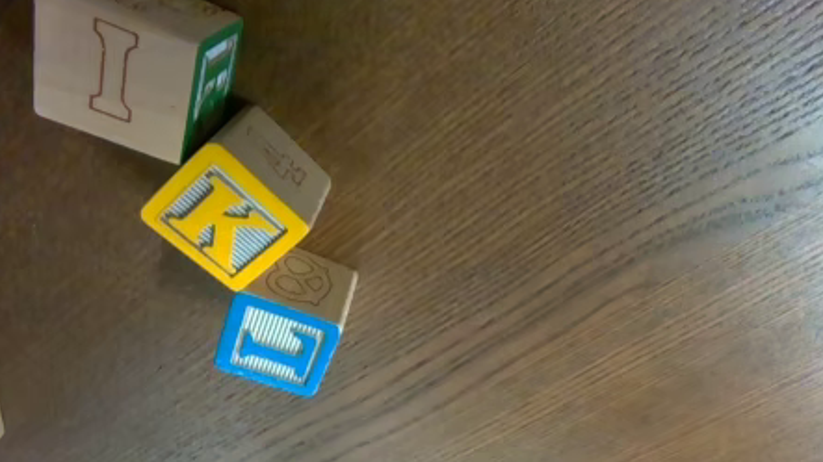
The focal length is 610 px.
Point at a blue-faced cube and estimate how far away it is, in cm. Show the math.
Location: (283, 331)
Edge pixels: (265, 382), (308, 254)
Span in the image = √((308 − 265)² + (382 − 254)²) = 135 px
Physical span ≈ 4.0 cm
Depth = focal length × physical span ÷ span in the image = 610 × 4.0 ÷ 135 = 18.1 cm
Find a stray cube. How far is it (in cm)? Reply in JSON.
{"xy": [134, 43], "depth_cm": 12.2}
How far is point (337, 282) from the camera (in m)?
0.181
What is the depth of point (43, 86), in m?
0.126
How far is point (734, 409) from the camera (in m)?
0.237
